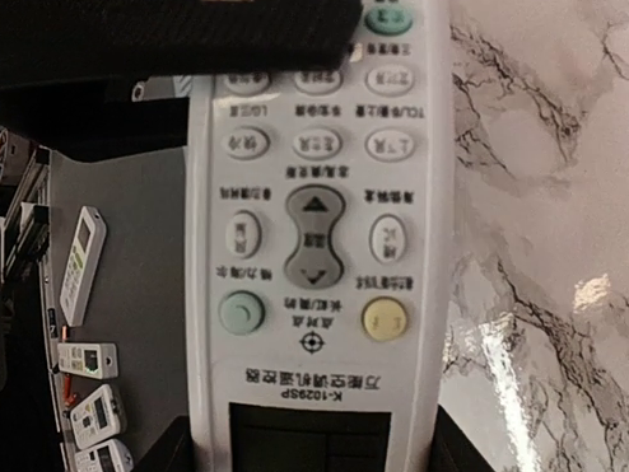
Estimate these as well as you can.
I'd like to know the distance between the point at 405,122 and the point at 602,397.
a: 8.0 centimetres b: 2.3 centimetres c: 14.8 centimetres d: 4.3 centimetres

c: 14.8 centimetres

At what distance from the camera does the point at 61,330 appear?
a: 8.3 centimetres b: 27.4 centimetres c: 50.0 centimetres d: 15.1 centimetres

c: 50.0 centimetres

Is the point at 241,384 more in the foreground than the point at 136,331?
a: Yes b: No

a: Yes

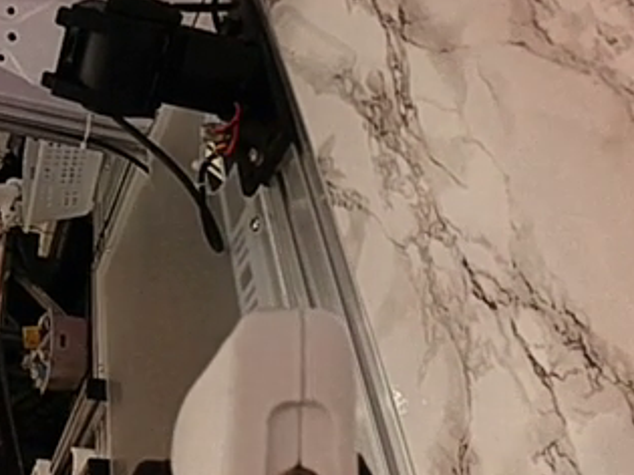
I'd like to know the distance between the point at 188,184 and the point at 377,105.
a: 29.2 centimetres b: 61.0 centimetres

a: 29.2 centimetres

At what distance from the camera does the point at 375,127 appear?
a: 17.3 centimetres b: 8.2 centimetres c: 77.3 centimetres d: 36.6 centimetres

d: 36.6 centimetres

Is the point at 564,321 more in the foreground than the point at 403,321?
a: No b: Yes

b: Yes

